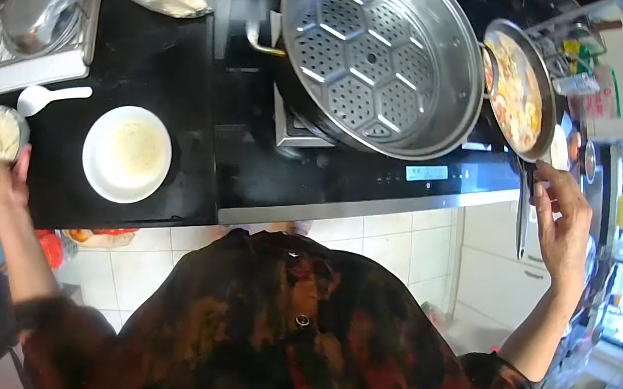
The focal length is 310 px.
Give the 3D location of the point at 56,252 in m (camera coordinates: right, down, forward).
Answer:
(-0.885, 0.219, 0.789)

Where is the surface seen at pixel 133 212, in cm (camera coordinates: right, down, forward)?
(-32.2, 3.5, 48.9)

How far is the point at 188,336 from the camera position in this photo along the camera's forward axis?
227 millimetres

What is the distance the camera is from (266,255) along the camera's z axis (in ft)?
1.08

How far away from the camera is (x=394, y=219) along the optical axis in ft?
4.88

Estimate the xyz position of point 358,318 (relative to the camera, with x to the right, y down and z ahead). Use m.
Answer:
(0.047, 0.116, 0.270)

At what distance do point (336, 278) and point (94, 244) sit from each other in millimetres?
1035

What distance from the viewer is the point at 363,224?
142.5 centimetres

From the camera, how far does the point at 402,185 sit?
62.2cm

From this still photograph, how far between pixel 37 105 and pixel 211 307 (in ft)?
1.58

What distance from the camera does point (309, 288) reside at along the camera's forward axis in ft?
0.97

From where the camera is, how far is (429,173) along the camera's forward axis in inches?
25.20

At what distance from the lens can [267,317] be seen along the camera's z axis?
0.26m

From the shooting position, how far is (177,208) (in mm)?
509
